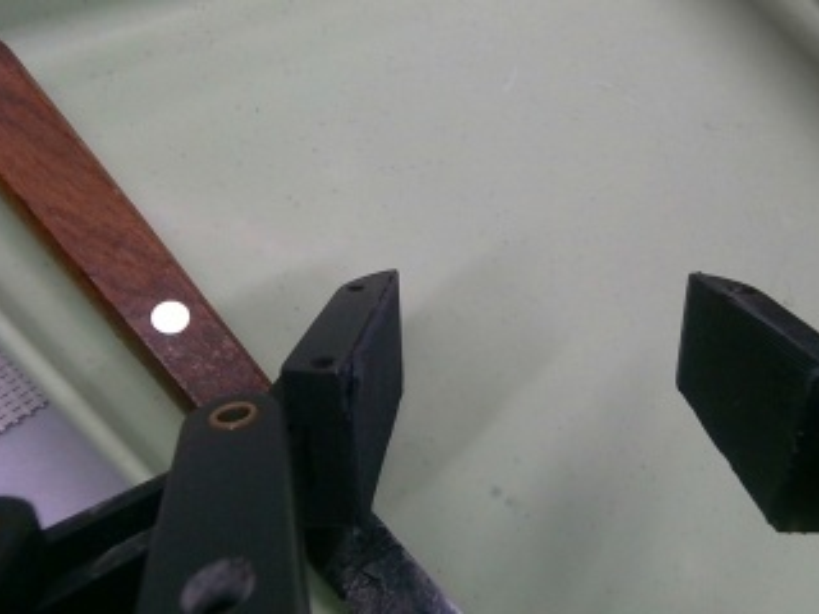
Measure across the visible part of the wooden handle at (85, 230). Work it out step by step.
True size ≈ 1.4 cm
Endpoints: (59, 251), (127, 197)
Size in pixels = √((127 - 59)² + (251 - 197)²) = 87 px
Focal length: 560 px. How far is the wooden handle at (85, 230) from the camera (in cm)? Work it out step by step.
Depth = focal length · true size / size in pixels = 560 · 1.4 / 87 = 9.0 cm
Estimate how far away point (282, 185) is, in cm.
12.4
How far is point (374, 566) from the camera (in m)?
0.10
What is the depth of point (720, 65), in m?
0.23
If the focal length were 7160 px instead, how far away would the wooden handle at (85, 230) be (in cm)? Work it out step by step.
Depth = focal length · true size / size in pixels = 7160 · 1.4 / 87 = 115.2 cm
